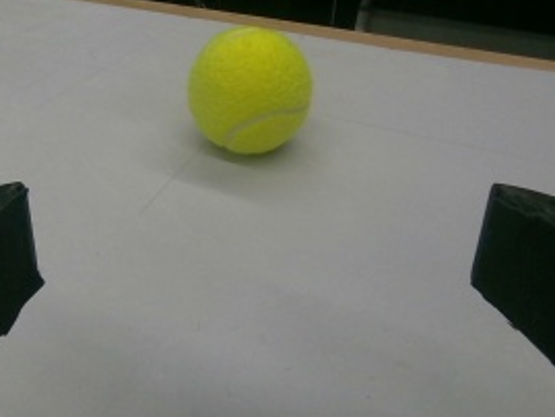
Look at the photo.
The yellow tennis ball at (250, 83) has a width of 6.1 cm.
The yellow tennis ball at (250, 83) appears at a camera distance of 21.2 cm.
